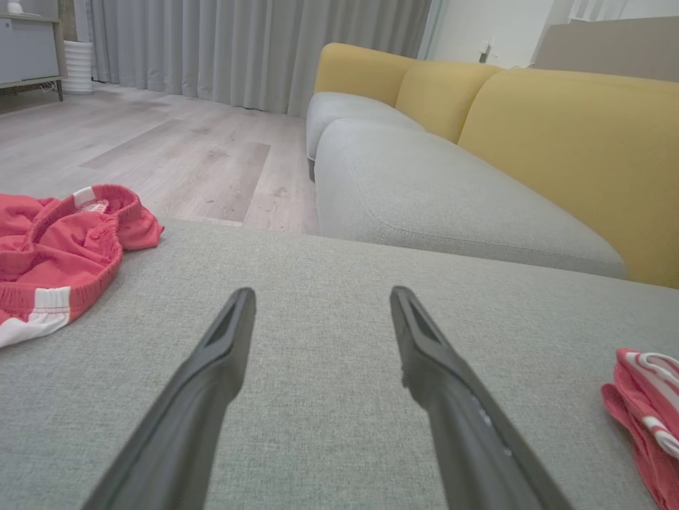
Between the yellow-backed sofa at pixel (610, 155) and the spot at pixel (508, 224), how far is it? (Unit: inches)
16.0 in.

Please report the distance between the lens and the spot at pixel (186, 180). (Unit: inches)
57.3 in.

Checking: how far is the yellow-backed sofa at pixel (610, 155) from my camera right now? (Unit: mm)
833 mm.

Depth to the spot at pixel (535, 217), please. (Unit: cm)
70.8 cm.

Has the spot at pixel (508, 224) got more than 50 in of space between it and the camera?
No.

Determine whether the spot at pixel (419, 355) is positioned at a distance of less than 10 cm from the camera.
Yes.

